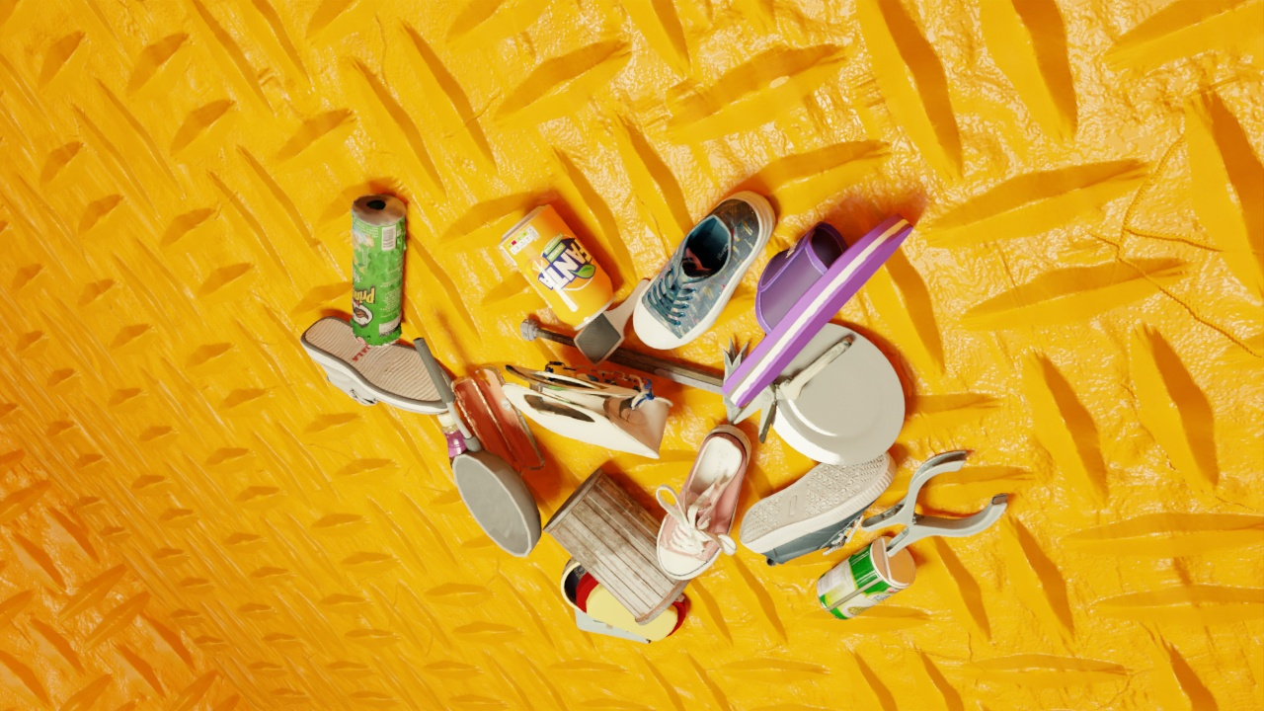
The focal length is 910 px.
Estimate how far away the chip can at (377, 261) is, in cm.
125.4
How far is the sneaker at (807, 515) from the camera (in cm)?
110.1
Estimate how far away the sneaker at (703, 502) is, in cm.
115.1
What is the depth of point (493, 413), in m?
1.319
